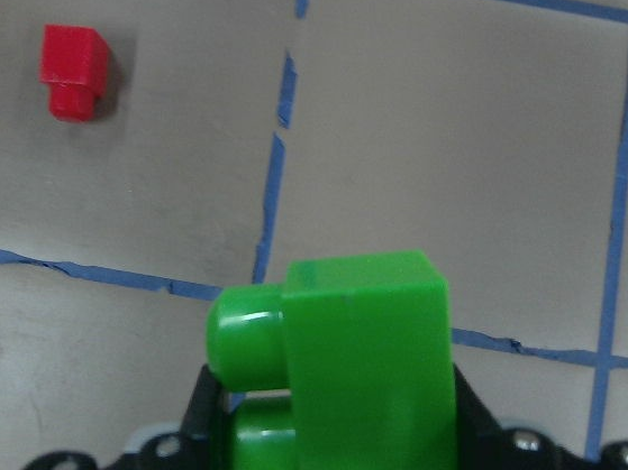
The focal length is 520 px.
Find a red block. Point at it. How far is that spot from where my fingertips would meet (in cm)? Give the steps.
Where the fingertips would meet: at (327, 388), depth ≈ 16.0 cm
Red block: at (75, 54), depth ≈ 32.4 cm
Forward = object depth − fingertip depth = 32.4 − 16.0 = 16.4 cm
Right of the fingertips ≈ -14.4 cm
Down from the fingertips ≈ -14.9 cm
Total distance = √(forward² + right² + down²) = √(16.4² + (-14.4)² + (-14.9)²) = 26.4 cm
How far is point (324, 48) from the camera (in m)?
0.359
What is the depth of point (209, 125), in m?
0.356
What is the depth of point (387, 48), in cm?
36.0
